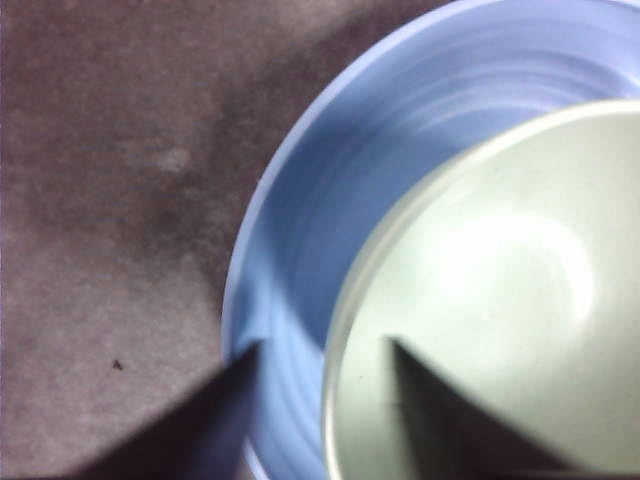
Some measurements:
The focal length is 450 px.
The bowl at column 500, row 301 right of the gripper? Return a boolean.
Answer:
true
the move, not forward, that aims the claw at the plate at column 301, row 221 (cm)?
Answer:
left: 0.9 cm and up: 2.7 cm
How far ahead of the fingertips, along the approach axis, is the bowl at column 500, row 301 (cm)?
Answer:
3.5 cm
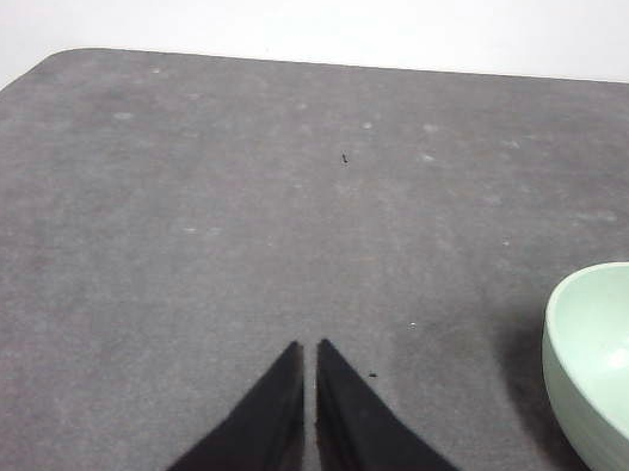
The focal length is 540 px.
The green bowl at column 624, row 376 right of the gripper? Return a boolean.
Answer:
true
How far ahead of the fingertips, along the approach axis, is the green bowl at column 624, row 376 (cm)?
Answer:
12.4 cm
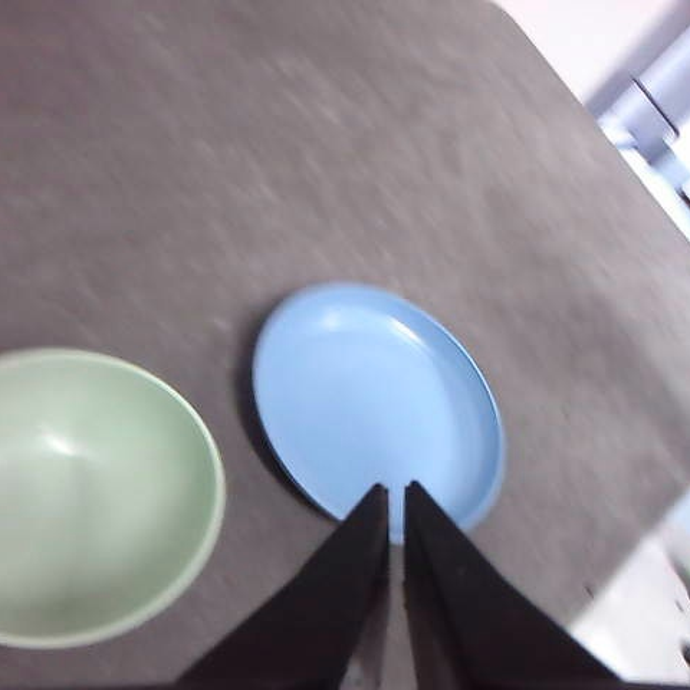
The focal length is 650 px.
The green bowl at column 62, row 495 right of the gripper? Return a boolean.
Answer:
false
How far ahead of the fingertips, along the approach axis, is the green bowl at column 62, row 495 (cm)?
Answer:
18.2 cm
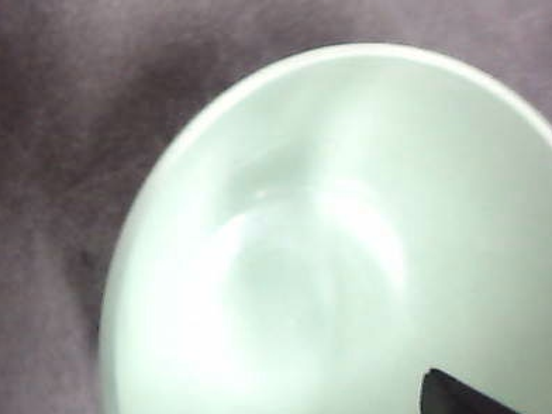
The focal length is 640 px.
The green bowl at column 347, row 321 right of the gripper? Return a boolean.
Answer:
true
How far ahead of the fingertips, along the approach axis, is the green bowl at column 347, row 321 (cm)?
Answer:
7.2 cm
